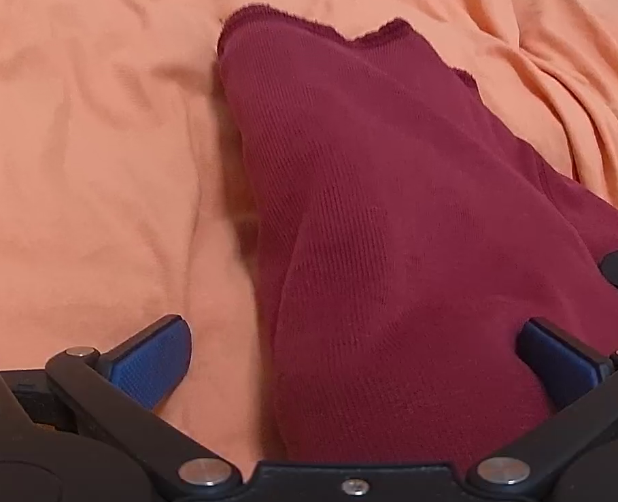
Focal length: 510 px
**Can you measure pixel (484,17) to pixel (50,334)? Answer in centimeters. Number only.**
44.6

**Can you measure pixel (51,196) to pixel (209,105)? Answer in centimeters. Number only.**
9.0

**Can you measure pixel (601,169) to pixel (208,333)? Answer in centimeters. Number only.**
31.9

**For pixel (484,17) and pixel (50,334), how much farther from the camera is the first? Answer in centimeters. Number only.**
28.5

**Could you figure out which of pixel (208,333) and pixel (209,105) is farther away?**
pixel (209,105)

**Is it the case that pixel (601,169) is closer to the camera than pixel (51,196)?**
No

